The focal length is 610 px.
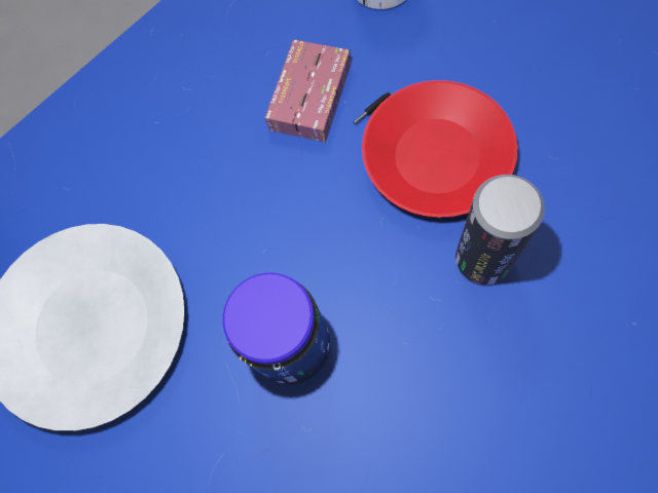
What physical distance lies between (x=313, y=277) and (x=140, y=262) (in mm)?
171

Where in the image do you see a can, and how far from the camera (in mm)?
(499,228), 449 mm

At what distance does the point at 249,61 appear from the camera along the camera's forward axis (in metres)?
0.68

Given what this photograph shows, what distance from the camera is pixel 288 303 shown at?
457mm

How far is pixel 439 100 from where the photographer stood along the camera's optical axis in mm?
627

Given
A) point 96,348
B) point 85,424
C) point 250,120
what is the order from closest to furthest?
point 85,424
point 96,348
point 250,120

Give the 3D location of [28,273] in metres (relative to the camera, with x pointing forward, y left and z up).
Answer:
(0.601, 0.297, -0.027)

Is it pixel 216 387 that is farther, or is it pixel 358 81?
pixel 358 81

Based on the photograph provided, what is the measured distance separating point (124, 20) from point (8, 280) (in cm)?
143.2

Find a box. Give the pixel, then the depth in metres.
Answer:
(308, 90), 0.630 metres

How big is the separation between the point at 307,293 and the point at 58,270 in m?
0.29

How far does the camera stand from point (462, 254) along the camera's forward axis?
540mm

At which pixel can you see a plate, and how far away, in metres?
(86, 326), 0.590 metres

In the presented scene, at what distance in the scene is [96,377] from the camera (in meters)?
0.57

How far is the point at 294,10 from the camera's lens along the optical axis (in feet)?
2.29

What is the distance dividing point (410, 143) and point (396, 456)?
30.5 centimetres

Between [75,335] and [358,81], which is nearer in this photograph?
[75,335]

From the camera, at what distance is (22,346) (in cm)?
58.5

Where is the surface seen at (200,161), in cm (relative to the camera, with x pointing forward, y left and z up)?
(64.4, 13.6, 9.0)

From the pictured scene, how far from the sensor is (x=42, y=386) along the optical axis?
1.867 ft
